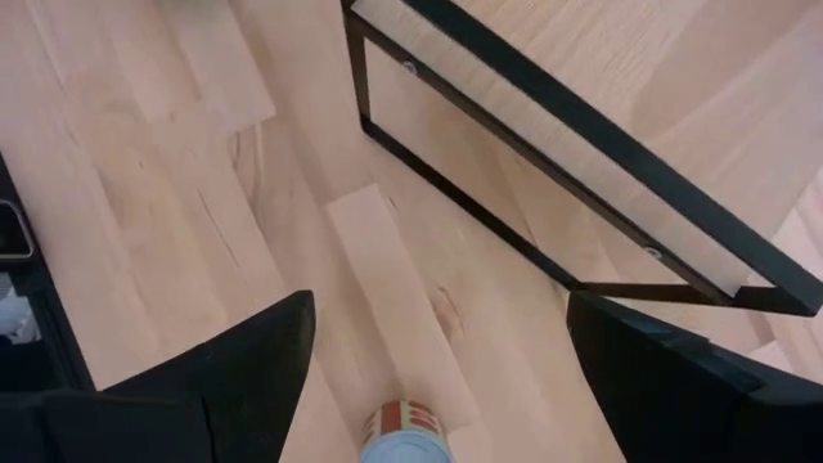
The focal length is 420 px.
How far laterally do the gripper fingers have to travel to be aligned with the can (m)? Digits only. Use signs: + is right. -0.013
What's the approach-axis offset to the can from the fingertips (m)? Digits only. 0.092
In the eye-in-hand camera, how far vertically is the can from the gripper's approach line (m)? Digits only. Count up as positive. -0.142
